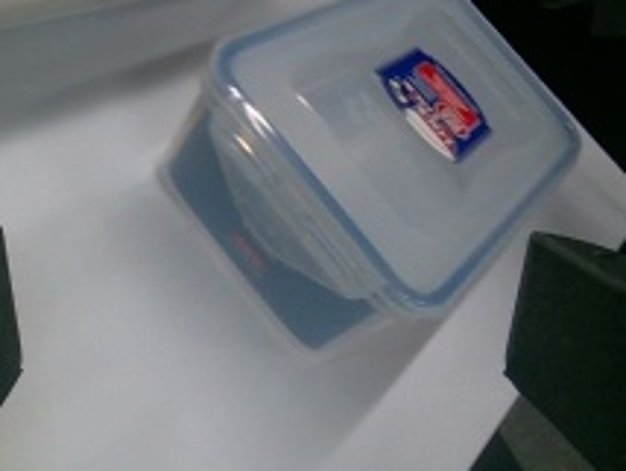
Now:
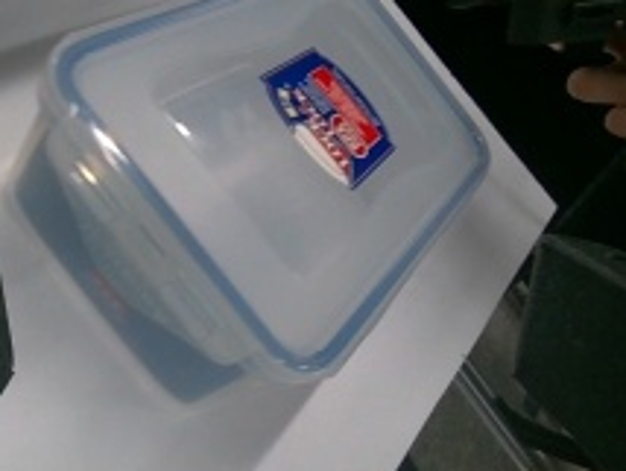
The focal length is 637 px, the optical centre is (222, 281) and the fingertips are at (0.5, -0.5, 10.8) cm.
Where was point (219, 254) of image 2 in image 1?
[351, 209]
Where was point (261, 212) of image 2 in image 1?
[382, 178]
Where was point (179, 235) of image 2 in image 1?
[319, 194]
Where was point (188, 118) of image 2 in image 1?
[320, 102]
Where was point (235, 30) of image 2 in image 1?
[352, 32]
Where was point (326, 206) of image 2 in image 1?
[436, 175]
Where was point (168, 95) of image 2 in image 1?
[303, 84]
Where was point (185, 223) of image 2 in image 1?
[323, 184]
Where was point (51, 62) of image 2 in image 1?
[211, 58]
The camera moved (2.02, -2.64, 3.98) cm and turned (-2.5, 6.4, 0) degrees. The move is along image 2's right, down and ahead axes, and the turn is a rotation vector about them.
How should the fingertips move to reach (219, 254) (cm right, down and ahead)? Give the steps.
Same point in image 1: (351, 209)
Lens distortion: small
Corrected for the turn = (351, 209) rotated by (2.5, -6.4, 0) degrees = (279, 182)
Shift in y = 182 − 254 = -72 px
Pixels from centre = 182 − 281 = -99 px
Depth = (focal length × move down − pixels from centre × move ahead) / shift = (637 × (-2.64) − (-99) × 3.98) / (-72) = (-1681.68 − (-394.02)) / (-72) = -1287.66 / (-72) = 17.9 cm
Right of the camera = (x − centre x) × depth / focal length = (219 − 222) × 17.9 / 637 = -0.1 cm
Down from the camera = (y − centre y) × depth / focal length = (254 − 281) × 17.9 / 637 = -0.8 cm
Offset = (right, down, depth) − fingertips = (-0.1, -0.8, 17.9) − (0.5, -0.5, 10.8) = (-0.6, -0.3, 7.1) cm
Is that point where the fingertips would close? no
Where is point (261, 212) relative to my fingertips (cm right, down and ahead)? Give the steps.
Same point in image 1: (382, 178)
Lens distortion: small
Corrected for the turn = (382, 178) rotated by (2.5, -6.4, 0) degrees = (309, 152)
Shift in y = 152 − 212 = -60 px
Pixels from centre = 152 − 281 = -129 px
Depth = (focal length × move down − pixels from centre × move ahead) / shift = (637 × (-2.64) − (-129) × 3.98) / (-60) = (-1681.68 − (-513.42)) / (-60) = -1168.26 / (-60) = 19.5 cm
Right of the camera = (x − centre x) × depth / focal length = (261 − 222) × 19.5 / 637 = 1.2 cm
Down from the camera = (y − centre y) × depth / focal length = (212 − 281) × 19.5 / 637 = -2.1 cm
Offset = (right, down, depth) − fingertips = (1.2, -2.1, 19.5) − (0.5, -0.5, 10.8) = (0.7, -1.6, 8.7) cm
Is that point where the fingertips would close? no
